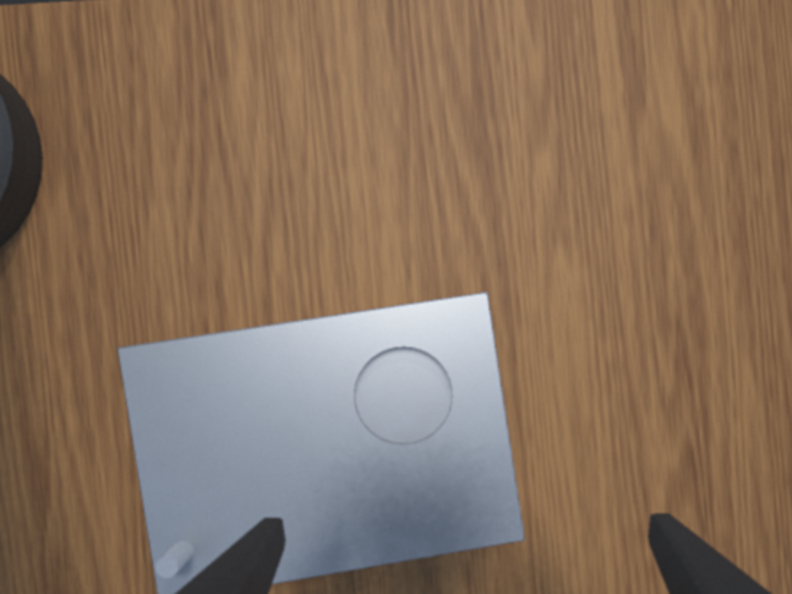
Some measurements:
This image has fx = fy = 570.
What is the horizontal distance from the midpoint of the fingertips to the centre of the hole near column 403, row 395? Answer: Approximately 2.0 centimetres.
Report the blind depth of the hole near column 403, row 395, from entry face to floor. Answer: Approximately 0.4 centimetres.
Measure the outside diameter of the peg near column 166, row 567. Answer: Approximately 0.6 centimetres.
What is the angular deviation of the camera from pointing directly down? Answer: Approximately 4 deg.
